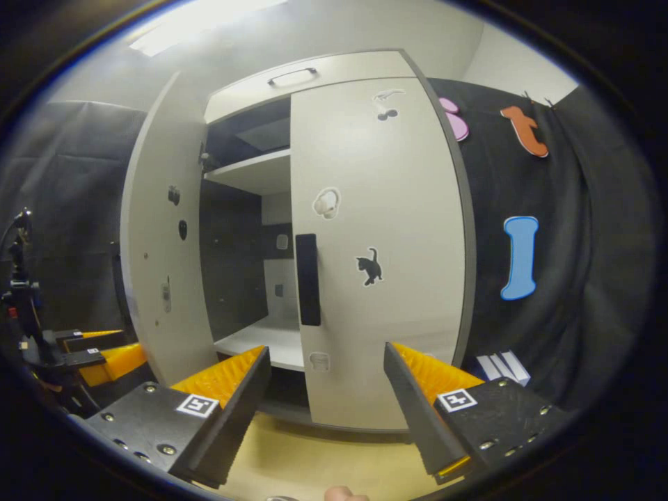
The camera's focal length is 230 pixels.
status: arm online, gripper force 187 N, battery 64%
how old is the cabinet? Can't tell its age from a photo.
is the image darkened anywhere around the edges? Yes, dark vignette all around
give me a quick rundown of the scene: A wide-angle view of a pale cabinet with its left door open, showing shelves inside. The closed door has stickers on it, including a black cat. Black gripper jaws with orange-yellow inserts are in the foreground, and dark fabric with colourful letter-like shapes hangs on the right.
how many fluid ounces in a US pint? 16 US fl oz
How far is point (285, 226) from me, looking through this camera (millimetres)? Digits only. 672
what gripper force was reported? 187 N
